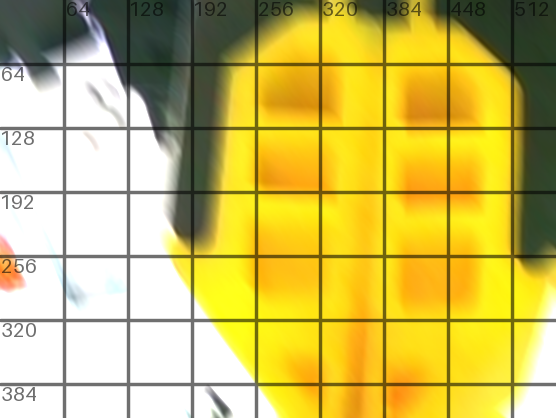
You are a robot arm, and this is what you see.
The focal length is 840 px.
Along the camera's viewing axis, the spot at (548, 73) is 4 inches out.
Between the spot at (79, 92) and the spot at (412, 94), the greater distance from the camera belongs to the spot at (79, 92).
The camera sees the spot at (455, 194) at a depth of 4 inches.
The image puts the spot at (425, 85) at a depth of 4 inches.
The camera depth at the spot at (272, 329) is 4 inches.
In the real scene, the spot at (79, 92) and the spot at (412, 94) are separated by 14 inches, point to point.
